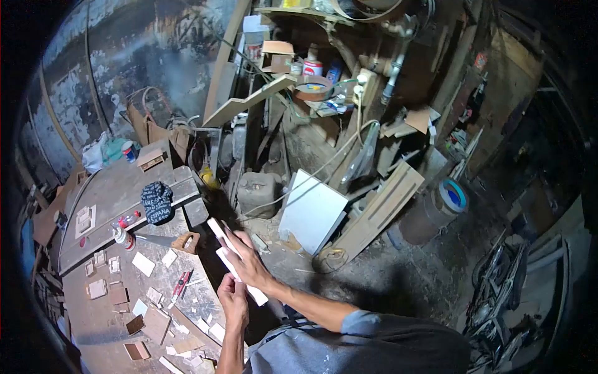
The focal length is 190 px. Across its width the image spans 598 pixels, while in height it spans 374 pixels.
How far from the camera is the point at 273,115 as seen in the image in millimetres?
1594

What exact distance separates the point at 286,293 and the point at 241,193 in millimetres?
1201

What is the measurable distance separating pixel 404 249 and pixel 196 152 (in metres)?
2.40

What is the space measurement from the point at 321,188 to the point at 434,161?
1721 millimetres

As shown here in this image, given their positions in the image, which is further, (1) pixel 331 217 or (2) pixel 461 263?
(2) pixel 461 263

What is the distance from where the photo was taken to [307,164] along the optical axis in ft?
5.23

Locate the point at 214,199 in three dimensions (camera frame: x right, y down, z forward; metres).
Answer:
(-0.862, 0.134, 1.653)

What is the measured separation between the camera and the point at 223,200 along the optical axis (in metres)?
1.74

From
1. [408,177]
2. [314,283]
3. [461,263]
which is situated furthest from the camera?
[461,263]

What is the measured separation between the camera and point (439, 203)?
1.33 m

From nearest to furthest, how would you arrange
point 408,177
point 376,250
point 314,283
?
point 408,177 → point 314,283 → point 376,250

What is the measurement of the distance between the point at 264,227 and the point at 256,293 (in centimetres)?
135.8

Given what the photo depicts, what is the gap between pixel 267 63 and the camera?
40.20 inches

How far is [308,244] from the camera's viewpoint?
1552 millimetres

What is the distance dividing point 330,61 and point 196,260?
128.6 centimetres

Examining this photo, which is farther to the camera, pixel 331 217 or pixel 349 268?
pixel 349 268

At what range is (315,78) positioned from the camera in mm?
936

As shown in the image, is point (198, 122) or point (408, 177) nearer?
point (408, 177)

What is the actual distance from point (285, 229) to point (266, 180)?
1.484 feet

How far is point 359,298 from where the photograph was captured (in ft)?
4.59

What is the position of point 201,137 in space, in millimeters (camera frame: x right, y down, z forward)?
(-1013, -469, 1623)

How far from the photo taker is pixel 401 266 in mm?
1657

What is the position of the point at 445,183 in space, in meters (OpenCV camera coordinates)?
(1.296, -0.021, 1.426)
